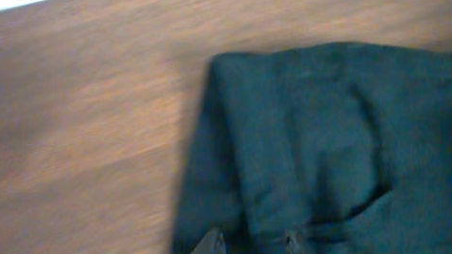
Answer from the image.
Query: Give me the side offset to the waist fabric near column 381, row 152, measured from the fingertips. I need it in inches.
Result: right by 4.0 in
Query: How far ahead of the fingertips is the waist fabric near column 381, row 152, measured along the gripper's pointing direction? I need it in inches.
Result: 5.9 in
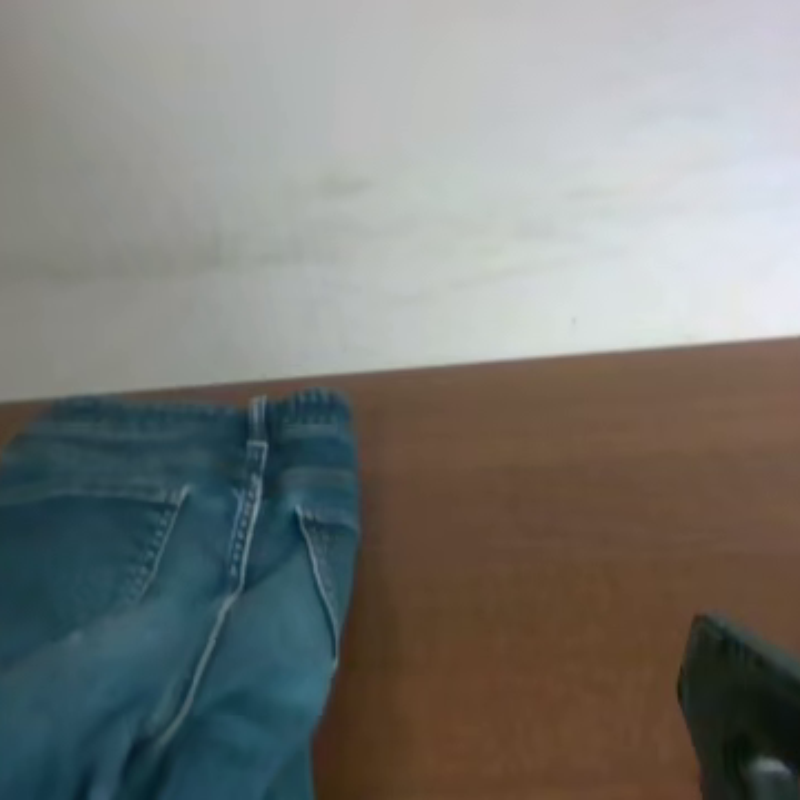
Query: Give me the side offset to the jeans near column 158, row 581, measured from the fingertips. I need it in inches.
Result: left by 3.8 in
Query: How far ahead of the fingertips is the jeans near column 158, row 581, measured along the gripper's pointing direction? I need it in inches.
Result: 9.2 in
